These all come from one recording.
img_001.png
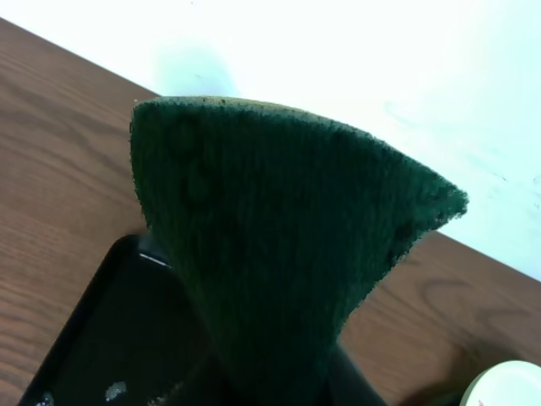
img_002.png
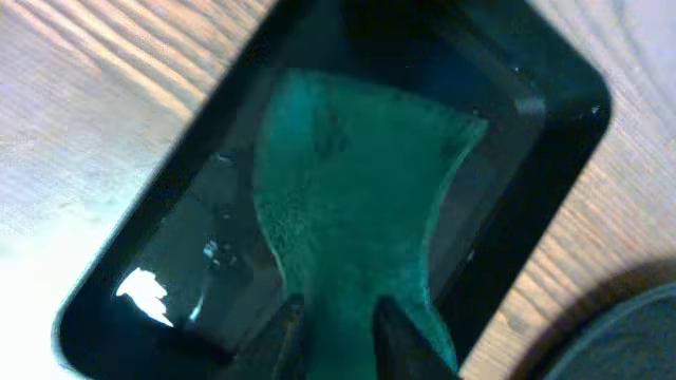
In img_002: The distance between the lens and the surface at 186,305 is 18.9 centimetres.
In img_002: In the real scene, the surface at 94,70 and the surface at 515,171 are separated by 25.4 centimetres, point to point.
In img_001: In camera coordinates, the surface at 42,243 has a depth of 34.6 centimetres.
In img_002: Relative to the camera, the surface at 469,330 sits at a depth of 19.5 centimetres.
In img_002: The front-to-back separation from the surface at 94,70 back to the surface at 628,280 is 9.6 centimetres.
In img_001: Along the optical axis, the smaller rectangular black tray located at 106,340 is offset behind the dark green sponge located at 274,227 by 26.5 centimetres.
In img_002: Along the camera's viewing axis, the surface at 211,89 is 18.5 centimetres out.
